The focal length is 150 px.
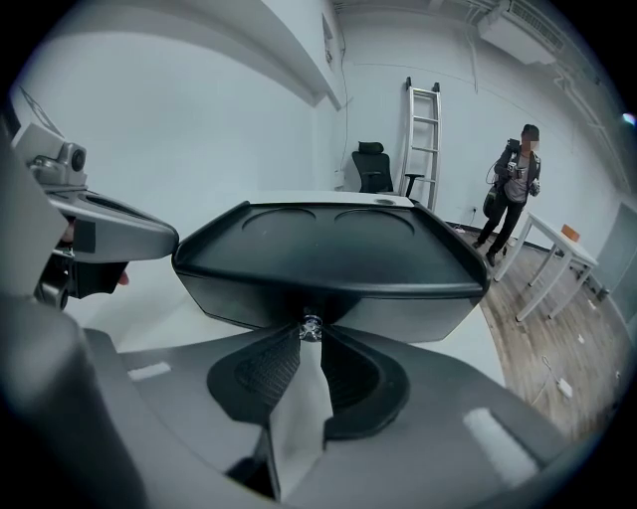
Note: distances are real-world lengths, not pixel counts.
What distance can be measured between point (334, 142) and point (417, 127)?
1.112m

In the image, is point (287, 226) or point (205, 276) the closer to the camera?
point (205, 276)

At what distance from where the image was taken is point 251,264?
0.334 feet

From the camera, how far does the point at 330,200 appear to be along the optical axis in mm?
450

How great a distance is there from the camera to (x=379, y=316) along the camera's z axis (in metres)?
0.092

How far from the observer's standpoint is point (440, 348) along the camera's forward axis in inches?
4.13

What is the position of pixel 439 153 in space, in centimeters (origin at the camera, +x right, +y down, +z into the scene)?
(150.5, -118.8, 132.9)

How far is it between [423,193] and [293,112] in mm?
1941

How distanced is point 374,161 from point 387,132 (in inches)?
18.62

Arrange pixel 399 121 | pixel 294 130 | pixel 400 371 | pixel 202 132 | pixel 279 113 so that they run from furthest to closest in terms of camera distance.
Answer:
1. pixel 399 121
2. pixel 294 130
3. pixel 279 113
4. pixel 202 132
5. pixel 400 371

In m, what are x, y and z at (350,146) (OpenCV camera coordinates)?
(0.463, -1.376, 1.723)

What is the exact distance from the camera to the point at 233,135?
0.425 metres

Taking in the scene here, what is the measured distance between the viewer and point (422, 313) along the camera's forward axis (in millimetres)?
87

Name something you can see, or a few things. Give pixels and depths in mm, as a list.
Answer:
- tiny shiny packet (313, 325): 108 mm

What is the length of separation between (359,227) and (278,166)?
0.793m

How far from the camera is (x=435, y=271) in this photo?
0.088 meters

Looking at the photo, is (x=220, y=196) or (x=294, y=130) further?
(x=294, y=130)

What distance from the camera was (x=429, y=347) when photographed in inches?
4.30
